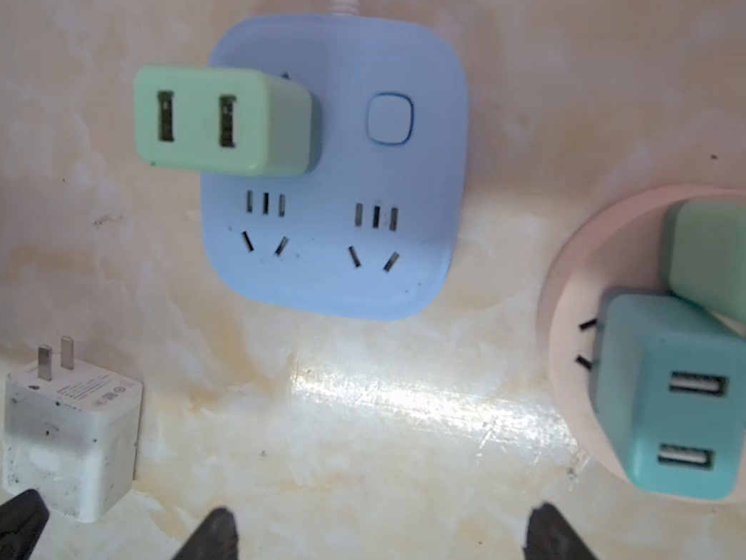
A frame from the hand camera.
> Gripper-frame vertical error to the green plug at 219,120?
2.4 inches up
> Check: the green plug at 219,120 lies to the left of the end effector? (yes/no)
yes
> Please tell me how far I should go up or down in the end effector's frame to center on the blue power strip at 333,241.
0.6 inches up
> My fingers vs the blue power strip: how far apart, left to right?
0.6 inches left
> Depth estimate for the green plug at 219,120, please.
5.0 inches
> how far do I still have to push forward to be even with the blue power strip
3.8 inches
